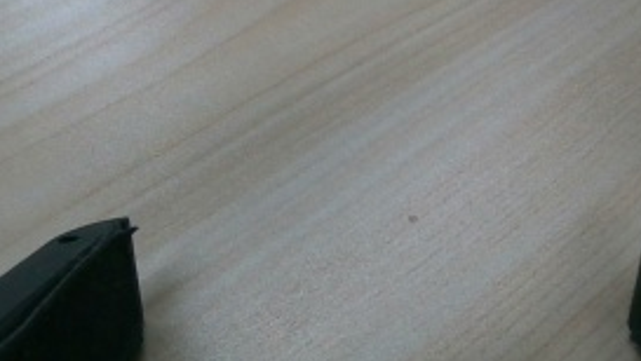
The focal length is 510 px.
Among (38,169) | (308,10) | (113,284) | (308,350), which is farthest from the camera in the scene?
(308,10)

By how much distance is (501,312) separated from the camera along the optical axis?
9.7 centimetres

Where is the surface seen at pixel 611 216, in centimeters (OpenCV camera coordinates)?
(6.3, 0.8, 10.6)

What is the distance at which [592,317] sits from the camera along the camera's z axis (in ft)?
0.316

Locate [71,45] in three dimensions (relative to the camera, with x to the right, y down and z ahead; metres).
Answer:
(-0.064, -0.035, 0.135)

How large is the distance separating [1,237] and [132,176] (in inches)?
1.14

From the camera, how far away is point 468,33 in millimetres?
132

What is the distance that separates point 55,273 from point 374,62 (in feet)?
0.294

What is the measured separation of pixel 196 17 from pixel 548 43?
93 millimetres

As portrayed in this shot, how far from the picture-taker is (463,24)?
13.4 centimetres

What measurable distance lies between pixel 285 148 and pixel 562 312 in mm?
68

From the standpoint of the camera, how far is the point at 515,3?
0.137 m

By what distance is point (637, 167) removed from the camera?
0.366ft

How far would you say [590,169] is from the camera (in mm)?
112

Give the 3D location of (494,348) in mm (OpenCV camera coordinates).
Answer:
(33, 32, 94)

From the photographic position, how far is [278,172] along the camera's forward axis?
11.4cm

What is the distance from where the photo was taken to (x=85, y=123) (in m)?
0.123

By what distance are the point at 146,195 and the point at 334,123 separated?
45mm

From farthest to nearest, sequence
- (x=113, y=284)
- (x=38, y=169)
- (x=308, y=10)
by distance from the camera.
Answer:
(x=308, y=10) > (x=38, y=169) > (x=113, y=284)

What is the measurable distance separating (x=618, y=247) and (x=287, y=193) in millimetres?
71

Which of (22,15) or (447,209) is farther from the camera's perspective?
(22,15)

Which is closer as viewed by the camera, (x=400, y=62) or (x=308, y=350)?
(x=308, y=350)
